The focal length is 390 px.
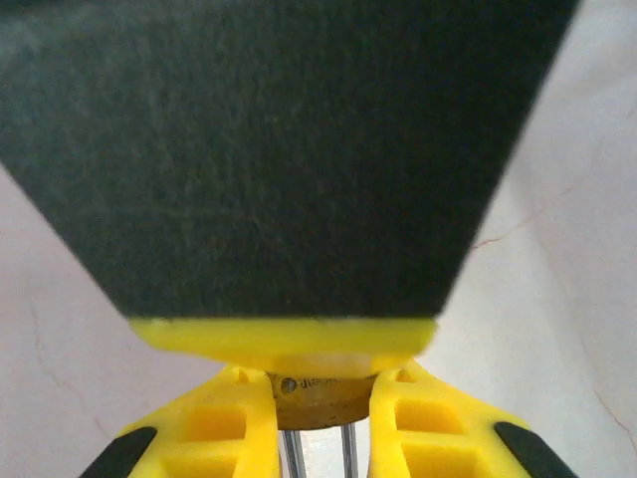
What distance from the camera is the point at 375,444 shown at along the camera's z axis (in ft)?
0.19

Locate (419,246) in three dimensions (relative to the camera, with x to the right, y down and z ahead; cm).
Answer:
(1.0, 0.1, 3.8)

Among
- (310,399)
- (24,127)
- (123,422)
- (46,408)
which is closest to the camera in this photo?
(24,127)

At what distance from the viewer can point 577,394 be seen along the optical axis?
6.53 inches

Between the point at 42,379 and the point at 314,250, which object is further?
the point at 42,379

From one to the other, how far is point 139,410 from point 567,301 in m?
0.27

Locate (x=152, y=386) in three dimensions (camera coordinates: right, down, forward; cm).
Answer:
(-11.3, 10.1, 26.5)

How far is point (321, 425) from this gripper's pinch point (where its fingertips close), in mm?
20

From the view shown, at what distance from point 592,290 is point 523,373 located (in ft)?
0.16

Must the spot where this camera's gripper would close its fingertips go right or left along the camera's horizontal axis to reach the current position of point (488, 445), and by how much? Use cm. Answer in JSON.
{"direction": "right", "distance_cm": 2.4}

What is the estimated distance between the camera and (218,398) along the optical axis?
7.3cm

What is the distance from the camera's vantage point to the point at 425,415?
0.223ft

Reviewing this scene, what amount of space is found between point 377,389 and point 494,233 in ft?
0.46

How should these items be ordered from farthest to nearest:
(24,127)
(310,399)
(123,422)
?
(123,422), (310,399), (24,127)

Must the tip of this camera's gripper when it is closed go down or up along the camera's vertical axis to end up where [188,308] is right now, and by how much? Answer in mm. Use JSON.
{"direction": "up", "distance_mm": 27}

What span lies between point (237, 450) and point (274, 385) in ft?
0.07

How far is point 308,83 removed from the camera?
0.104 ft

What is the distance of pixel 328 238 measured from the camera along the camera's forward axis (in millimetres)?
38

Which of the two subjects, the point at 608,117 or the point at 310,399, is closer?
the point at 310,399

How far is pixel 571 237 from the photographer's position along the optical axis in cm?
17.6

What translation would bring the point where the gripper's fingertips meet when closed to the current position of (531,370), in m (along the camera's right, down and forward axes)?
(0.094, 0.025, 0.081)

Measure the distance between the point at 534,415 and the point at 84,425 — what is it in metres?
0.30

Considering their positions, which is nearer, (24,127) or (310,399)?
(24,127)

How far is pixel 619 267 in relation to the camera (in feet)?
0.55

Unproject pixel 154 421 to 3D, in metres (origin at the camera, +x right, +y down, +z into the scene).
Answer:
(-0.028, 0.031, 0.065)

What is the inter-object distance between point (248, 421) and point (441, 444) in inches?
1.23

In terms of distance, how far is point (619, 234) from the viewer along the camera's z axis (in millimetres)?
169
